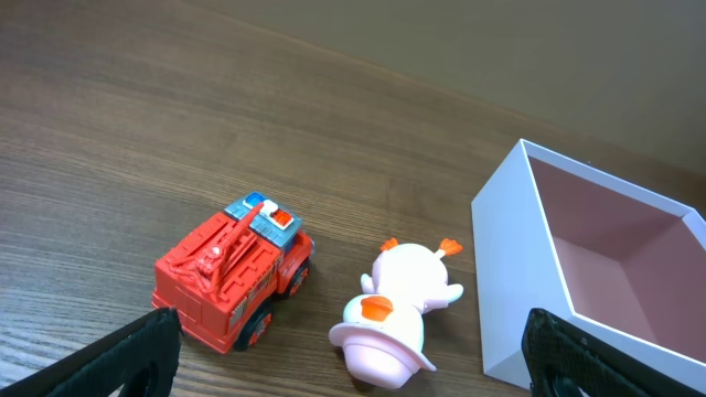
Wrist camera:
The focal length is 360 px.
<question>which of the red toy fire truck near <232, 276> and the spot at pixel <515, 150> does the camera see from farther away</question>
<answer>The spot at pixel <515, 150>.</answer>
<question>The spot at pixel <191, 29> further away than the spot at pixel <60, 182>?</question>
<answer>Yes.</answer>
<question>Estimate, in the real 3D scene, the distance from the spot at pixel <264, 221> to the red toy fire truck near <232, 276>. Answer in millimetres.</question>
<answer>Around 39 mm.</answer>
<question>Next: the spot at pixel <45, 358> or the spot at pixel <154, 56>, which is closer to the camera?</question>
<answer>The spot at pixel <45, 358>.</answer>
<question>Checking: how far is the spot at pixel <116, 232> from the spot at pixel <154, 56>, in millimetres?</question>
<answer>Around 254 mm.</answer>
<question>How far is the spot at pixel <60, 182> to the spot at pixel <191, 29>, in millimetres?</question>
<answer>Around 308 mm.</answer>
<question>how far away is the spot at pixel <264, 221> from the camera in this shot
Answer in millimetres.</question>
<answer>Around 204 mm.</answer>
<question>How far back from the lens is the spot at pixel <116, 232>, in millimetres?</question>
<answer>Around 245 mm.</answer>
